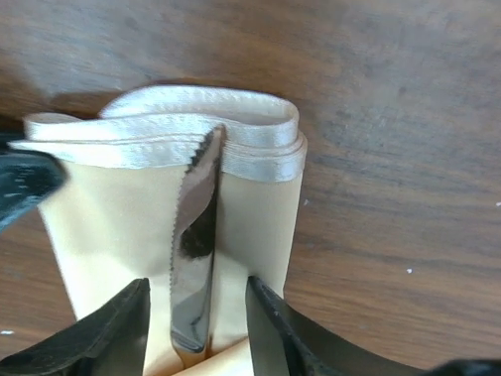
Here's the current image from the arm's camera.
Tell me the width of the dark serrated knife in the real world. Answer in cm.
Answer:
1.6 centimetres
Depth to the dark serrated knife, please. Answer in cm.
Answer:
13.4 centimetres
